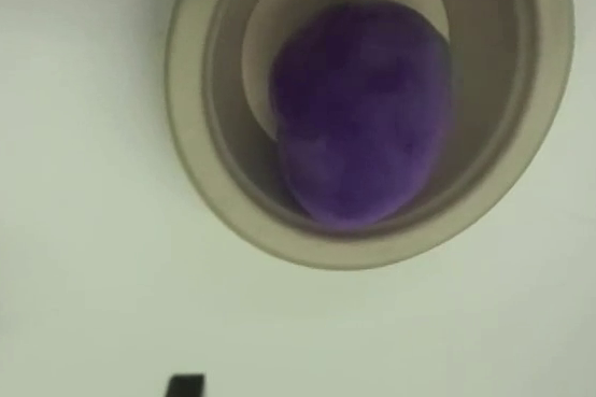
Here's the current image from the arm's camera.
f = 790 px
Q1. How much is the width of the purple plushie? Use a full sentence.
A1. The purple plushie is approximately 2.5 inches in width.

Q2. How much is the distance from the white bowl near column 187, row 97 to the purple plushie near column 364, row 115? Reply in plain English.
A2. Straight-line distance, the white bowl to the purple plushie: 2.5 inches.

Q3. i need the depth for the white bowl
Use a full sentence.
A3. The estimated depth of the white bowl from the camera is 11.1 inches.

